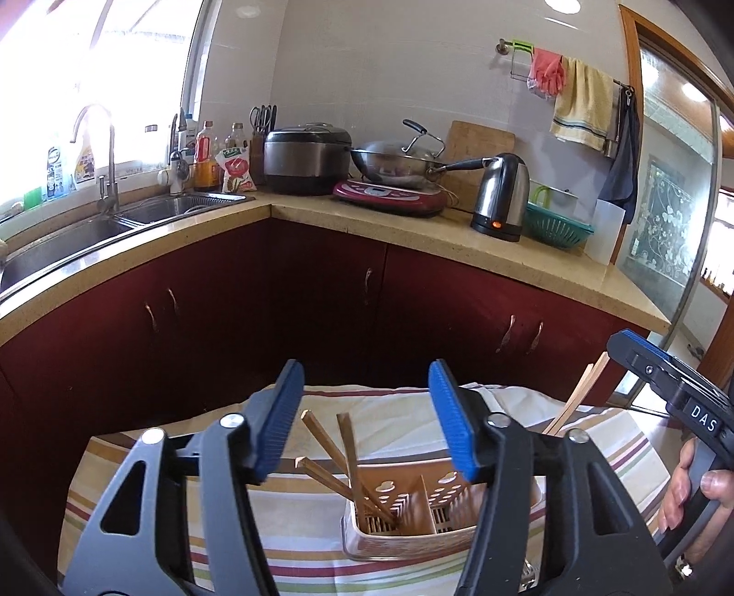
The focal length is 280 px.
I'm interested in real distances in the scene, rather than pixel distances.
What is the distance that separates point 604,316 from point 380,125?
3.561 feet

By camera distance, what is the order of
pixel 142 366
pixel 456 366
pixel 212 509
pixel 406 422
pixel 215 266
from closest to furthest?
pixel 212 509 → pixel 406 422 → pixel 142 366 → pixel 215 266 → pixel 456 366

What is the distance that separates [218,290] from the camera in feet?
2.098

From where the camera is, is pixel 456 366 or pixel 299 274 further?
pixel 299 274

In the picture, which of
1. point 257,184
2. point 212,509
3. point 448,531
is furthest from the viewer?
point 257,184

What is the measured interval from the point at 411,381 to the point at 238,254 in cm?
58.4

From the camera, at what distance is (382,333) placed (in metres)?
0.750

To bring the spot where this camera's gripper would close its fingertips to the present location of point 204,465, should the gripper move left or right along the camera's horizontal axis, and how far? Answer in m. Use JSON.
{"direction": "left", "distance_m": 0.041}

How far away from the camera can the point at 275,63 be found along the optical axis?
1.082m

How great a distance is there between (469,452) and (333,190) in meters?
0.908

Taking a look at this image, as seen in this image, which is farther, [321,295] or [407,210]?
[321,295]

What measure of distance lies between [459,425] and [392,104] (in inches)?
49.46

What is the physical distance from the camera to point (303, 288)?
2.632ft

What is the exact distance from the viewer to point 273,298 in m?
0.871

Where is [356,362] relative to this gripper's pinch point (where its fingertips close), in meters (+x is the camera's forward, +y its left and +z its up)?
(0.700, 0.032, -0.165)

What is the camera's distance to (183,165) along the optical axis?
79.2 cm

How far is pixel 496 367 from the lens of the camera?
0.648 metres

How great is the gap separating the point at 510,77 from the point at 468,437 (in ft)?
4.080

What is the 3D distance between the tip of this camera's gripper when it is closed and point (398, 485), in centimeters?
14.8

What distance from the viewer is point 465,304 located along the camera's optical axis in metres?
0.621

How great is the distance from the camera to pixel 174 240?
18.44 inches

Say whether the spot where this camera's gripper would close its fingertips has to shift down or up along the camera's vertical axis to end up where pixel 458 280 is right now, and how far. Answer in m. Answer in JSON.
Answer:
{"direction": "up", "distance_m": 0.068}

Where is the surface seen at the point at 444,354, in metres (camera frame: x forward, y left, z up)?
(0.694, -0.196, -0.150)

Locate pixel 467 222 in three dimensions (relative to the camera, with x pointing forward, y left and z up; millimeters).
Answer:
(803, -303, 224)

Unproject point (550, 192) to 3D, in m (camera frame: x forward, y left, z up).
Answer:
(0.738, -0.598, 0.337)

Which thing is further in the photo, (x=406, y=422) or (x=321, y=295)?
(x=321, y=295)

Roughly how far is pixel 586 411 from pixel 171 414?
37.70 inches
